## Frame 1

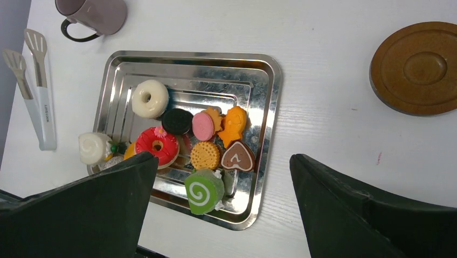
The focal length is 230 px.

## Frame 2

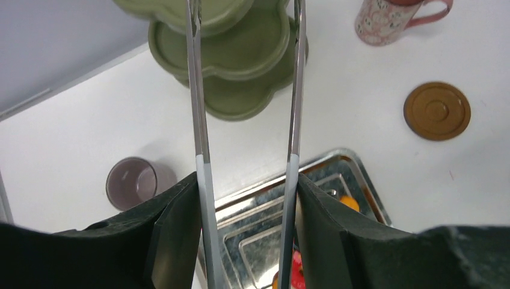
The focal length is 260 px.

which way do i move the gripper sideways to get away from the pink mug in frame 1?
Right.
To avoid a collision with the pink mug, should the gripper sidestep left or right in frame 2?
Left.
